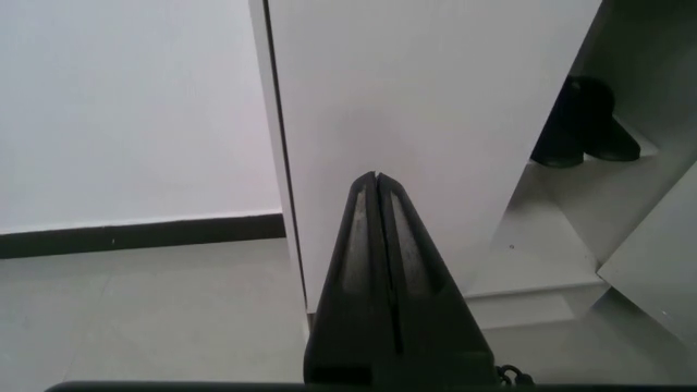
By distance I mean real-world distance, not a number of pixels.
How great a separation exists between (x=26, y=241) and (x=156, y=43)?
501 millimetres

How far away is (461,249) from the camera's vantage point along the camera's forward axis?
42.8cm

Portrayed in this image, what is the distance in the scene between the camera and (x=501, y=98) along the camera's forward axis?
286mm

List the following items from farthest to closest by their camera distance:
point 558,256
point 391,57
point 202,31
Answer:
point 558,256 > point 202,31 > point 391,57

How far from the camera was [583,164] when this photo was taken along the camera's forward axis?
1.904 ft

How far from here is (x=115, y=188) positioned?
2.065ft

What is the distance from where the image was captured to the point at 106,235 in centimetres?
69.1

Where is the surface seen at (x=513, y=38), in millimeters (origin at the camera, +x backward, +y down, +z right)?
(-252, -115, 118)

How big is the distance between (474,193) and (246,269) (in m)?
0.488

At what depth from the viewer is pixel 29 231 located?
67.0 cm

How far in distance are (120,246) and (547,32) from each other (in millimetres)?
777

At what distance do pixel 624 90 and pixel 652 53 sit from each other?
0.055m

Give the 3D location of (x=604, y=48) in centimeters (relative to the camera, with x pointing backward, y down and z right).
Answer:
(-52.2, -22.4, 37.7)

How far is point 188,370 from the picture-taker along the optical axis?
56.9 cm

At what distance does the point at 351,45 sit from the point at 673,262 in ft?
1.608

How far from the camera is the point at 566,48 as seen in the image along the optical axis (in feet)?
0.865

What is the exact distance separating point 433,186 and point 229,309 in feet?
1.534

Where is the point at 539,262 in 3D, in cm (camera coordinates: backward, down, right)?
(-56.8, 9.8, 30.6)

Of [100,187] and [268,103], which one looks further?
[100,187]

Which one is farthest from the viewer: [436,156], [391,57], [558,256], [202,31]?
[558,256]

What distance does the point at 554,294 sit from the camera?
65.2cm

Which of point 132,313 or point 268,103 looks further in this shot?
point 132,313

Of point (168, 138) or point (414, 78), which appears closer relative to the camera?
point (414, 78)
